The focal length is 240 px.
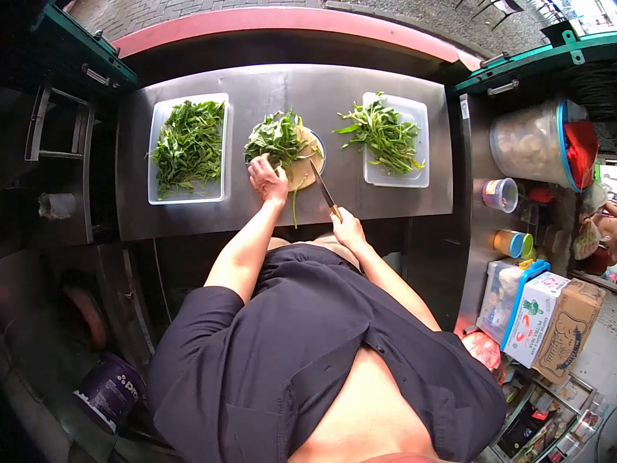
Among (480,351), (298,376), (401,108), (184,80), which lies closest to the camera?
(298,376)

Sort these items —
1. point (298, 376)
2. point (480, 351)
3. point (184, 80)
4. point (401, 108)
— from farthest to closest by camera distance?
point (480, 351), point (401, 108), point (184, 80), point (298, 376)

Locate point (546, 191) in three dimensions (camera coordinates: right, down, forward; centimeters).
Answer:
(114.1, -19.6, 69.4)

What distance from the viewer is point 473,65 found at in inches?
30.23

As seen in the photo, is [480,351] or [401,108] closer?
[401,108]

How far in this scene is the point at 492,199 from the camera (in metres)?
0.786

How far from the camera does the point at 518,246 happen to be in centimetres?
78.6

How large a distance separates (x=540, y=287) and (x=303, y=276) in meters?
0.977

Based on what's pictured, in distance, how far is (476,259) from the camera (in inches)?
35.92

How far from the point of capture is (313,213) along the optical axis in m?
0.904

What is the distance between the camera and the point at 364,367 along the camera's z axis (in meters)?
0.212

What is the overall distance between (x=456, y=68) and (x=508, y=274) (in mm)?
1042

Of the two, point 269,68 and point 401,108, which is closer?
point 269,68

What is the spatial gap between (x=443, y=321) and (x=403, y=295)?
0.826m

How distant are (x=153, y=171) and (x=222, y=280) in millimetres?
528

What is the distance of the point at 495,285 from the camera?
86.3 centimetres

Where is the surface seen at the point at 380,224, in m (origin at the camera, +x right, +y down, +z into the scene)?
(0.538, -0.050, 1.727)

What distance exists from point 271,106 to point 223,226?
1.439 ft

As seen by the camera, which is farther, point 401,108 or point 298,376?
point 401,108

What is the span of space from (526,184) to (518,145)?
0.320 m

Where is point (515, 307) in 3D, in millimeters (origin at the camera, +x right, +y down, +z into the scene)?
(914, 349, 711)

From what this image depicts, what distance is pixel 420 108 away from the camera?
2.536ft

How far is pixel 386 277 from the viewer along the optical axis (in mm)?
532
